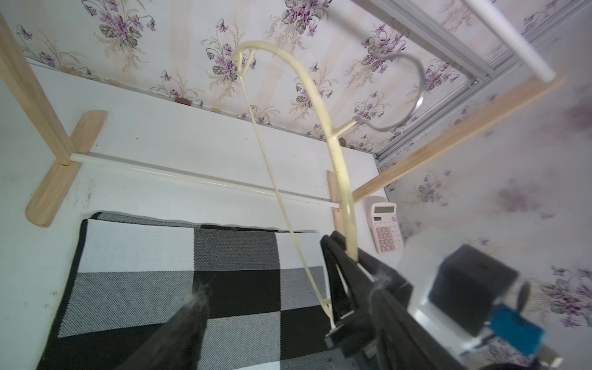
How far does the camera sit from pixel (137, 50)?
Depth: 451 millimeters.
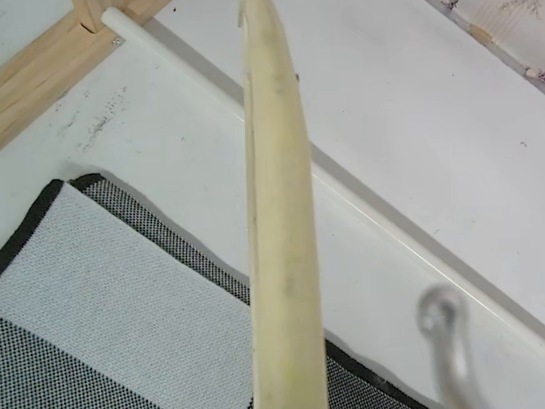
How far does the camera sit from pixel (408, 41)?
Depth: 416 millimeters.
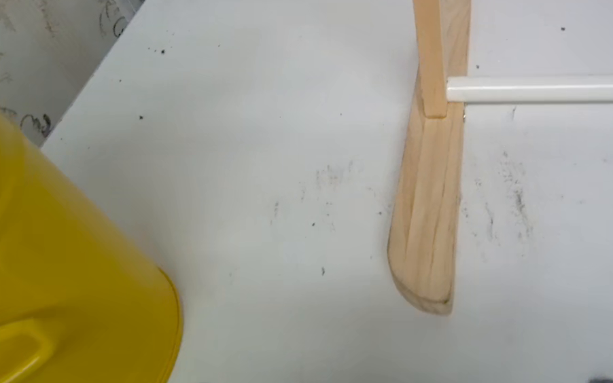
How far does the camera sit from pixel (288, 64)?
Depth: 324 millimeters.
